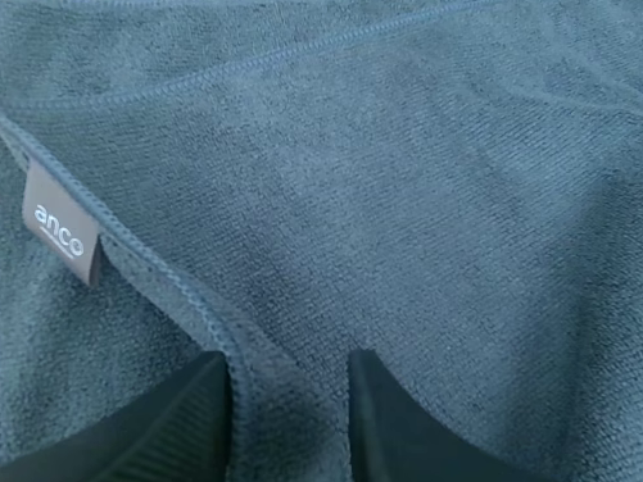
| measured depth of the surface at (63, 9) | 19.4 centimeters |
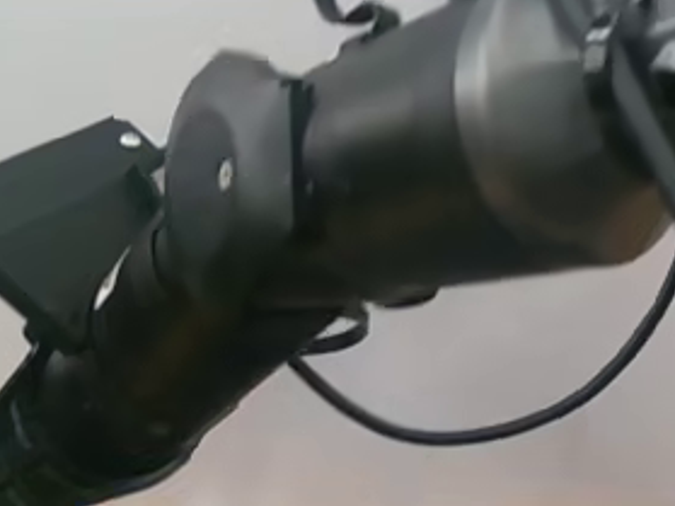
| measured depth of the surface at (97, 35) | 45.3 centimeters |
